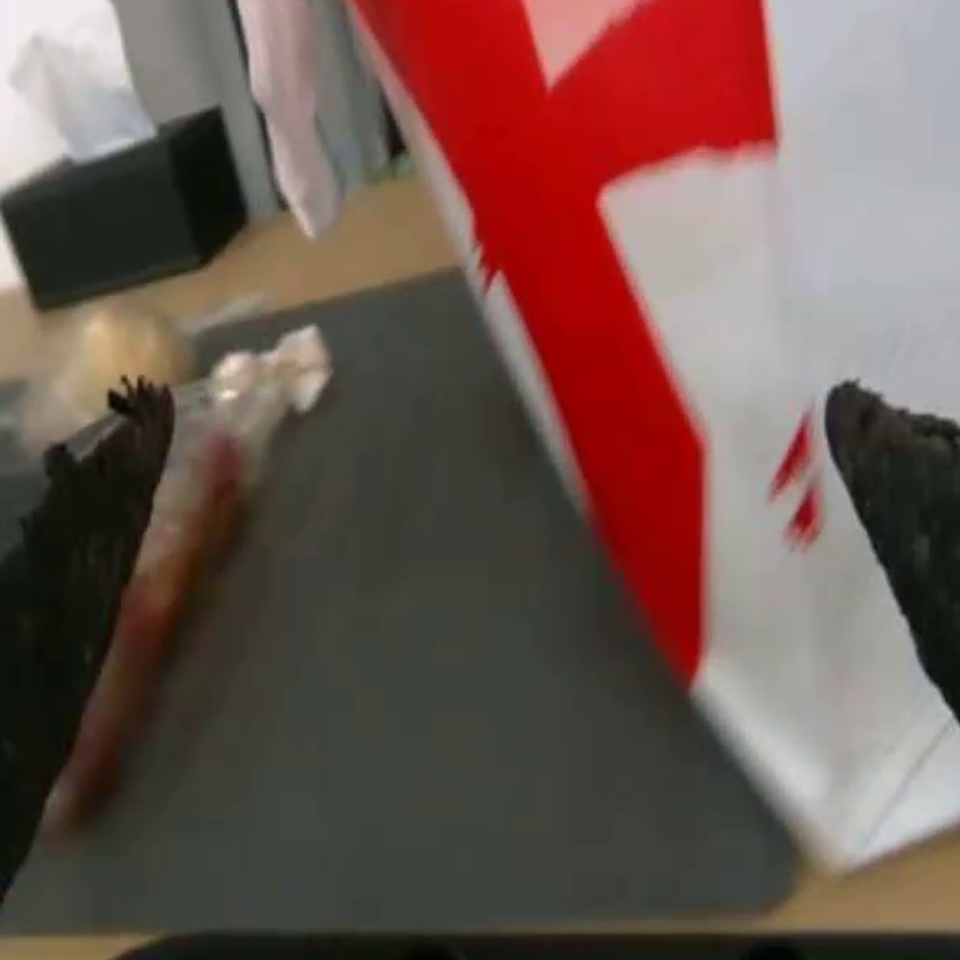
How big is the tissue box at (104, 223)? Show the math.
Real size ~ 22.7 cm
Edges: (16, 255), (236, 176)
Size in the image = sqrt((236 - 16)**2 + (255 - 176)**2) = 234 px
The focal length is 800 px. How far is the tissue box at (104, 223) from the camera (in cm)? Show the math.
Depth = focal length * real size / size in the image = 800 * 22.7 / 234 = 77.6 cm
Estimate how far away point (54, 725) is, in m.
0.094
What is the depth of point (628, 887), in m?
0.218
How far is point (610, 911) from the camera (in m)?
0.213
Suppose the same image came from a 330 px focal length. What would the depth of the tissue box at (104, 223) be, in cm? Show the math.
Depth = focal length * real size / size in the image = 330 * 22.7 / 234 = 32.0 cm
